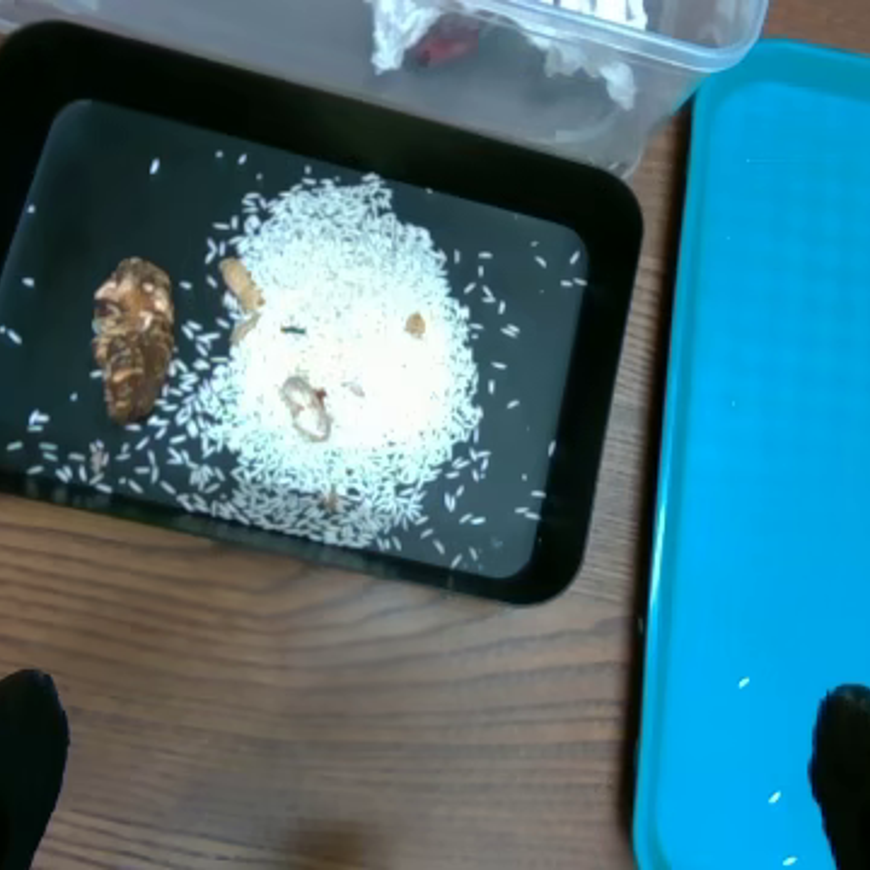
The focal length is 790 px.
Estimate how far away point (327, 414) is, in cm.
33.6
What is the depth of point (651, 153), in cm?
38.2
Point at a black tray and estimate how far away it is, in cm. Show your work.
Position in the image: (97, 105)
Edges: (213, 536), (314, 93)
Size in the image = √((314 - 213)² + (536 - 93)²) = 454 px
Real size ≈ 18.9 cm
Distance from the camera = focal length × real size / size in the image = 790 × 18.9 / 454 = 32.9 cm
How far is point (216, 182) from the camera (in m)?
0.345
